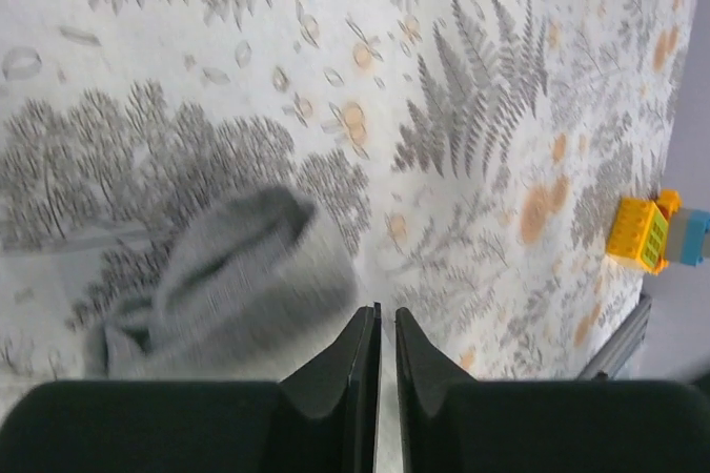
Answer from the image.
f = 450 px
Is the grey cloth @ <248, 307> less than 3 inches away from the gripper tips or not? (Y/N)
Y
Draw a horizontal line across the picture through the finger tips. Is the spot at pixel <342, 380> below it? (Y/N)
Y
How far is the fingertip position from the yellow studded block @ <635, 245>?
approx. 41.5 centimeters
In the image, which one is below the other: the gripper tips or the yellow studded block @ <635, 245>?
the gripper tips
